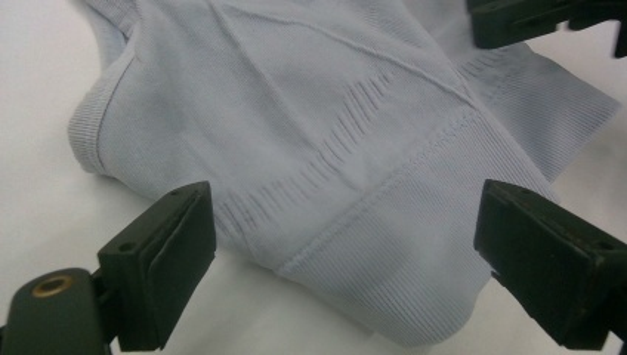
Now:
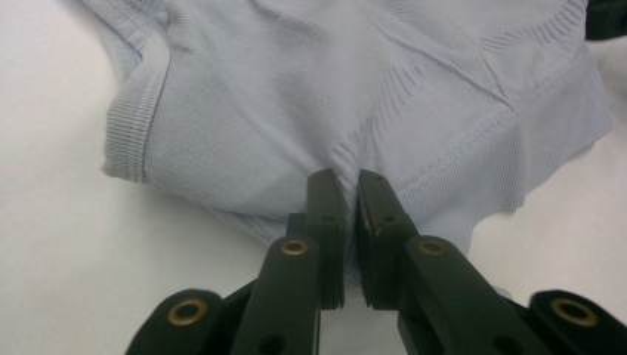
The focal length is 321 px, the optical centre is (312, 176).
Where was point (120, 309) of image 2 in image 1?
hidden
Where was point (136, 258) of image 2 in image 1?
hidden
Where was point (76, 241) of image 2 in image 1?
[77, 220]
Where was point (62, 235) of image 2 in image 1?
[64, 215]
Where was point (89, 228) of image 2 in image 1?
[89, 208]
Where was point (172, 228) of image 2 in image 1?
hidden
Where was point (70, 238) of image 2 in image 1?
[71, 217]
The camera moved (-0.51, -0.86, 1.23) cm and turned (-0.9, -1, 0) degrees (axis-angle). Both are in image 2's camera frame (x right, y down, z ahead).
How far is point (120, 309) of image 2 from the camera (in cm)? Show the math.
Match in image 1: hidden, so can't triangulate
Depth by eye: about 11.3 cm
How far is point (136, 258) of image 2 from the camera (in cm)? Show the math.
Match in image 1: hidden, so can't triangulate
Depth by eye: about 12.2 cm
